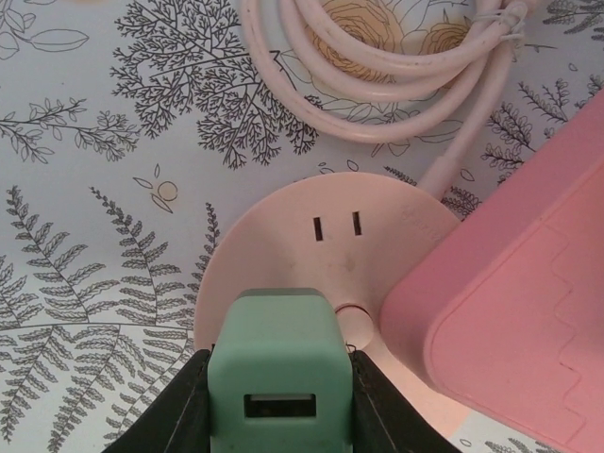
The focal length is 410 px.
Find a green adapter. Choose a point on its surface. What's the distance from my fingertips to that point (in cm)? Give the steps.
Where the fingertips would meet: pixel (280, 373), depth: about 9.5 cm
Green adapter: pixel (280, 377), depth: about 7.6 cm
Forward = object depth - fingertip depth = 7.6 - 9.5 = -1.9 cm
Right of the fingertips: about 0.0 cm
Down from the fingertips: about -0.6 cm
Total distance = sqrt(forward^2 + right^2 + down^2) = sqrt((-1.9)^2 + 0.0^2 + (-0.6)^2) = 2.0 cm
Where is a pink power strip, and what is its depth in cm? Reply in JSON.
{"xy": [525, 323], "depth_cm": 10.3}
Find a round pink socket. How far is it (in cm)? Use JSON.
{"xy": [339, 233], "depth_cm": 12.9}
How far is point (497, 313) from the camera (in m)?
0.102
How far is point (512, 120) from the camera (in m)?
0.166
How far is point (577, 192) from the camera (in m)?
0.102
